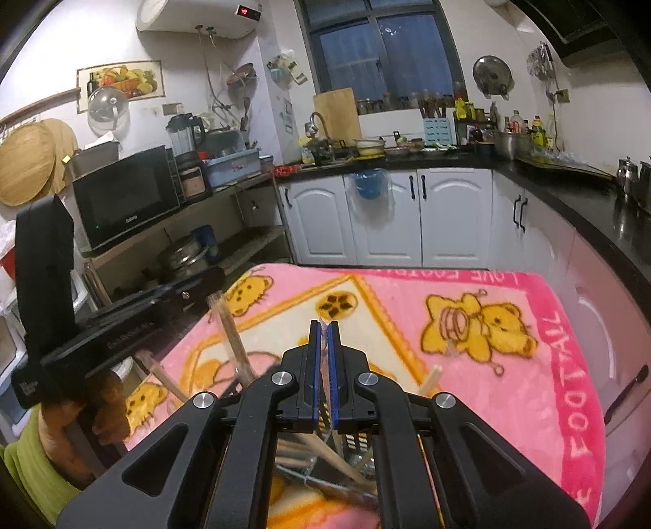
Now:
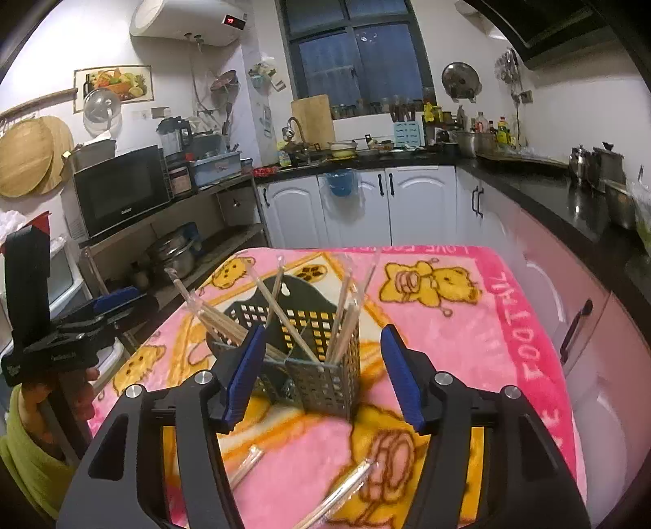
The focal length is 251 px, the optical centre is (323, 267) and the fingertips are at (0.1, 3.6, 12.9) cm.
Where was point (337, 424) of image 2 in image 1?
[363, 515]
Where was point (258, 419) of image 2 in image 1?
[272, 500]
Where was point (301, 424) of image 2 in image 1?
[321, 511]
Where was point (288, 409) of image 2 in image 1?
[306, 493]
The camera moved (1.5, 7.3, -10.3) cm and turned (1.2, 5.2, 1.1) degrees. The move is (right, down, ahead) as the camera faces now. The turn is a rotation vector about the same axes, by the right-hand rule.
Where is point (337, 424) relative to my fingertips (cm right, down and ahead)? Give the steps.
Match in image 1: (363, 515)
Lens distortion: too large to triangulate
Depth by eye ≈ 26.4 cm
Right of the camera ≈ 1.8 cm
Down from the camera ≈ 19.3 cm
From the fingertips = (right, down, depth) - fingertips = (1.8, 19.3, 26.4) - (0.1, 3.6, 12.9) = (1.7, 15.7, 13.5) cm
If I closed now, would that point be between the fingertips? no
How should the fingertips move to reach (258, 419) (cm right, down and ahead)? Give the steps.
Match in image 1: (272, 500)
Lens distortion: too large to triangulate
Depth by eye ≈ 28.1 cm
Right of the camera ≈ -8.6 cm
Down from the camera ≈ 20.4 cm
From the fingertips = (right, down, depth) - fingertips = (-8.6, 20.4, 28.1) - (0.1, 3.6, 12.9) = (-8.7, 16.8, 15.2) cm
If I closed now, would that point be between the fingertips? no
